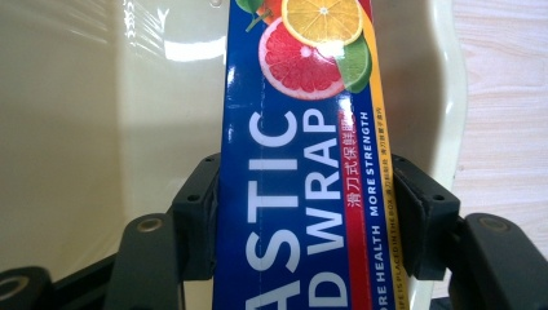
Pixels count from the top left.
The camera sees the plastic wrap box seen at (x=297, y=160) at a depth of 83 mm.
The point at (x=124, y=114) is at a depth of 209 mm.
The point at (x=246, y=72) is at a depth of 89 mm.
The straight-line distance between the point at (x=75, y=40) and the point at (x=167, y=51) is 65 mm.
